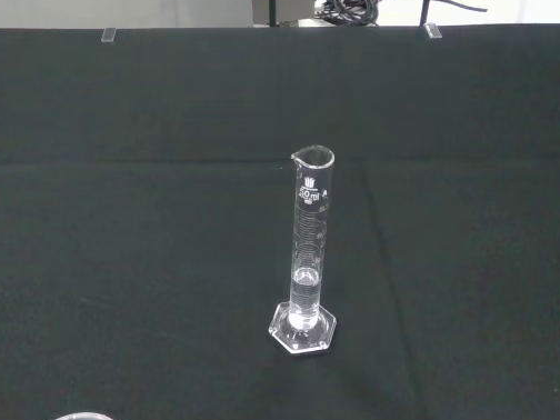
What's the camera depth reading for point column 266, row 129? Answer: 85.5cm
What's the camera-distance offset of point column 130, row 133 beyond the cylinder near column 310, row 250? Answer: 29.5cm
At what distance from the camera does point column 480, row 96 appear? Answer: 92.8cm
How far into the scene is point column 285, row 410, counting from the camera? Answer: 56.3cm
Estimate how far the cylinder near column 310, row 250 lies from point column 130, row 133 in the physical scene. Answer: 38.4cm
